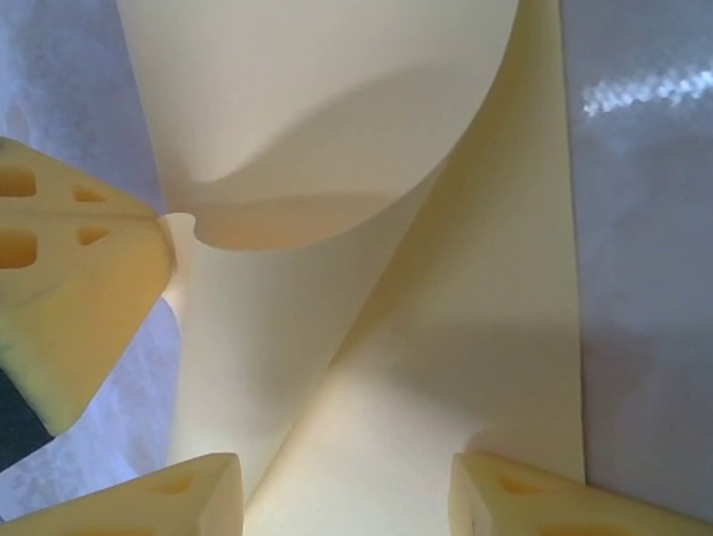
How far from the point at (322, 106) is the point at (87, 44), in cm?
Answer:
It comes to 8.5 cm.
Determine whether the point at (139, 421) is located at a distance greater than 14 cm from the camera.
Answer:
yes
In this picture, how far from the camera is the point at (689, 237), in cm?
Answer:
I'd say 6.1 cm.
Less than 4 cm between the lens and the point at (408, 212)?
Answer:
no
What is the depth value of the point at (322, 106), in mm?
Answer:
The point at (322, 106) sits about 93 mm away.
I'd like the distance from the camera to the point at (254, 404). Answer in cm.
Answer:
Roughly 12.4 cm.
